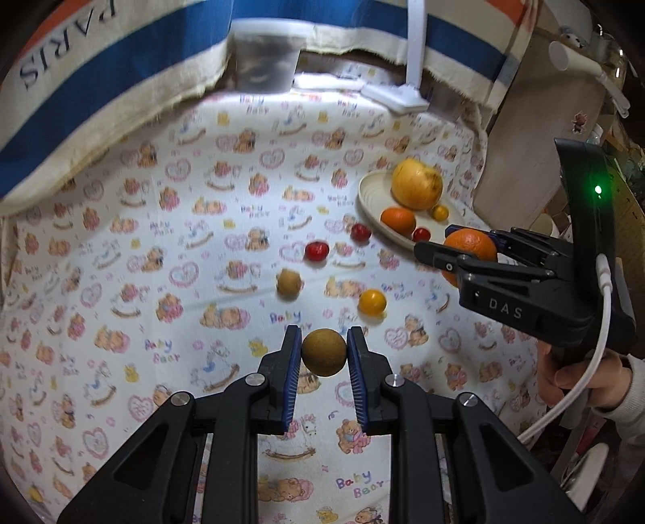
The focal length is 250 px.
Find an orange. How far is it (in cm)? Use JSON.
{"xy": [399, 219], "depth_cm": 30.3}
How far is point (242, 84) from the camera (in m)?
0.24
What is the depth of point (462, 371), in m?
0.23
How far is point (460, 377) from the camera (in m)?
0.22
